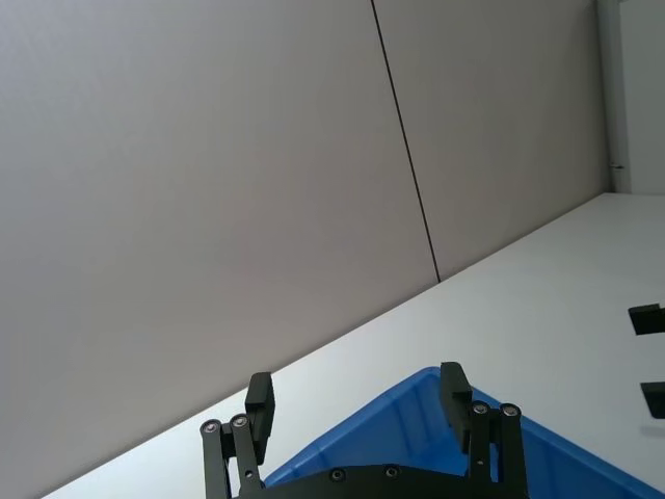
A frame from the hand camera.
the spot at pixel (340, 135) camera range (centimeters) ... 54
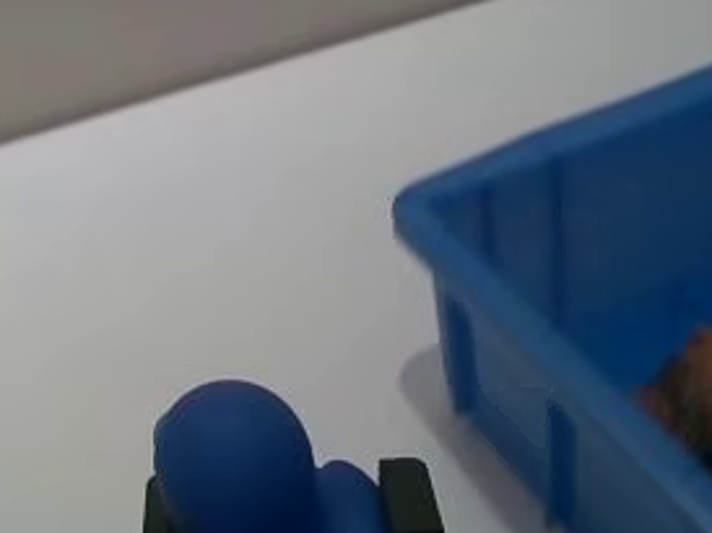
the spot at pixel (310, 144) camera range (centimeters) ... 44
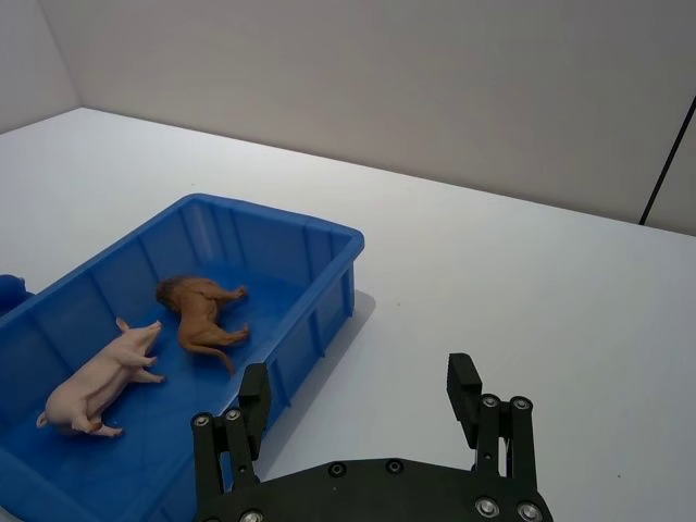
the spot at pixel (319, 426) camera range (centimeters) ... 28
